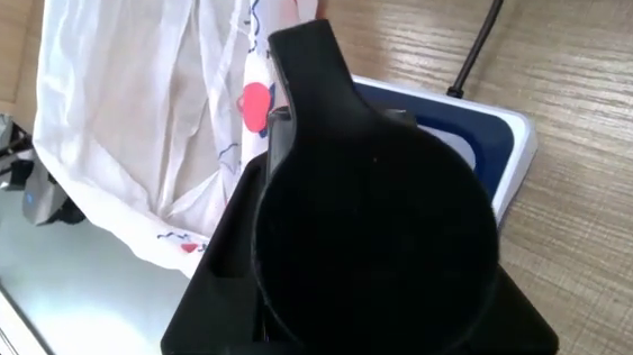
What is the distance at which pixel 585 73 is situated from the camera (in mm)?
197

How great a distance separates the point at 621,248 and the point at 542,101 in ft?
0.273

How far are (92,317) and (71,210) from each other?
1.647ft

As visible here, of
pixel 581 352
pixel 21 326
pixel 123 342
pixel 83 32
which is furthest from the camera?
pixel 21 326

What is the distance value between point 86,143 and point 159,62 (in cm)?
10.1

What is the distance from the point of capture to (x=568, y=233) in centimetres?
19.4

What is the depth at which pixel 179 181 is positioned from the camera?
13.16 inches

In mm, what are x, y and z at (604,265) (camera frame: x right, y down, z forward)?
(142, 44, 186)

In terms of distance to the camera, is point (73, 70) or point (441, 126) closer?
point (441, 126)

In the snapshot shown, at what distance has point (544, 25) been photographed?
0.208 meters

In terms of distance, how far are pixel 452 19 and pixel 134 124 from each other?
28.2 centimetres

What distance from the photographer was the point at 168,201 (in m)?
0.337

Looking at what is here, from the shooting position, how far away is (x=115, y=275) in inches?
61.19

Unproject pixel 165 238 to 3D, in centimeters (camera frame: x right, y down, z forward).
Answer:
(-10.0, 4.1, 23.8)

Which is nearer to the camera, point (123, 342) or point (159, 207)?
point (159, 207)

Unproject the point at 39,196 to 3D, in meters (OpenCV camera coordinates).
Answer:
(-1.198, 0.080, 1.513)

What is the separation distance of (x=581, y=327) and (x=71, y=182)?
36.2cm

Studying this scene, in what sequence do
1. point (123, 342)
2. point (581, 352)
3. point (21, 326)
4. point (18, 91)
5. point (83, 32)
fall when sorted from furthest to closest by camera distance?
point (21, 326), point (123, 342), point (18, 91), point (83, 32), point (581, 352)

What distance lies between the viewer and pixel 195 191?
0.329 meters

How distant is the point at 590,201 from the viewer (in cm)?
19.1

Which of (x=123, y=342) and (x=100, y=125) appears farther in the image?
(x=123, y=342)

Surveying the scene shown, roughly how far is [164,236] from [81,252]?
1.825 metres

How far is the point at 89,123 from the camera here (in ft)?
1.066
